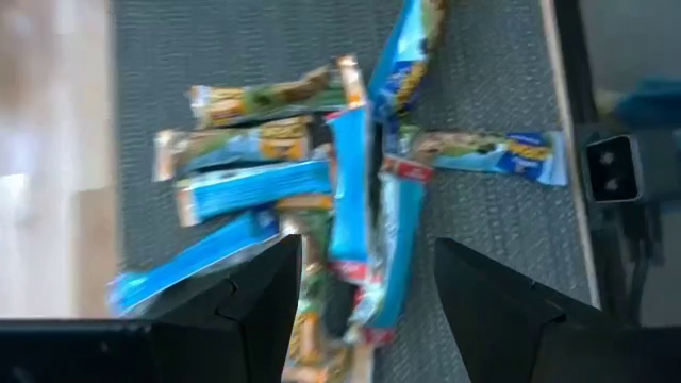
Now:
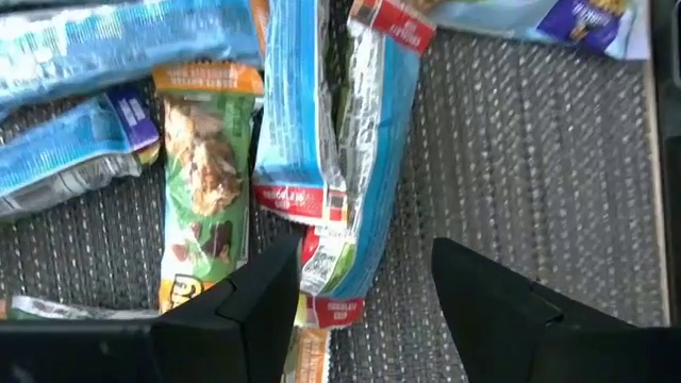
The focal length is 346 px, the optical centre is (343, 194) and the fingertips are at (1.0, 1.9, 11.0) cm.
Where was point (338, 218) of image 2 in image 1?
[375, 280]
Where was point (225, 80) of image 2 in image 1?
[314, 203]
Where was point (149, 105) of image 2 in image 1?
[272, 216]
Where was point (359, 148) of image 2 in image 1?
[387, 241]
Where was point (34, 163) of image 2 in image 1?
[218, 251]
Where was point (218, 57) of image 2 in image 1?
[311, 194]
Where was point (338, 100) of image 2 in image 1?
[376, 214]
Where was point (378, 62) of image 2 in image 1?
[397, 195]
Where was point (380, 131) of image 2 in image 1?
[399, 232]
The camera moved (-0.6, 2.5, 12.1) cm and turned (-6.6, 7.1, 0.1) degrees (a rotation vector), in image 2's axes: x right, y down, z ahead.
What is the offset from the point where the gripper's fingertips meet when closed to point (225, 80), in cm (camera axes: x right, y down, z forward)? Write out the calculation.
Same point in image 1: (314, 203)
Lens distortion: small
With the camera's turn undone = (314, 203) rotated by (6.6, -7.1, -0.1) degrees = (270, 163)
Disparity in y = 163 - 80 = 83 px
Pixels from centre = 163 - 194 = -31 px
Depth = (focal length * move down - pixels from centre * move ahead) / disparity = (346 * 2.5 - (-31) * 12.1) / 83 = (865 - (-375.1)) / 83 = 1240.1 / 83 = 14.9 cm
Right of the camera = (x - centre x) * depth / focal length = (225 - 343) * 14.9 / 346 = -5.1 cm
Down from the camera = (y - centre y) * depth / focal length = (80 - 194) * 14.9 / 346 = -4.9 cm
From the fingertips = (right, down, depth) - fingertips = (-5.1, -4.9, 14.9) - (1.0, 1.9, 11.0) = (-6.1, -6.8, 3.9) cm
Would closing now pinch that exact spot? no
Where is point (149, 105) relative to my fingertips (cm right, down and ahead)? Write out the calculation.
Same point in image 1: (272, 216)
Lens distortion: small
With the camera's turn undone = (272, 216) rotated by (6.6, -7.1, -0.1) degrees = (226, 176)
Disparity in x = 226 - 149 = 77 px
Pixels from centre = 226 - 343 = -117 px
Depth = (focal length * move right - pixels from centre * move ahead) / disparity = (346 * (-0.6) - (-117) * 12.1) / 77 = (-207.6 - (-1415.7)) / 77 = 1208.1 / 77 = 15.7 cm
Right of the camera = (x - centre x) * depth / focal length = (149 - 343) * 15.7 / 346 = -8.8 cm
Down from the camera = (y - centre y) * depth / focal length = (105 - 194) * 15.7 / 346 = -4.0 cm
From the fingertips = (right, down, depth) - fingertips = (-8.8, -4.0, 15.7) - (1.0, 1.9, 11.0) = (-9.8, -5.9, 4.7) cm
Would closing now pinch that exact spot? no
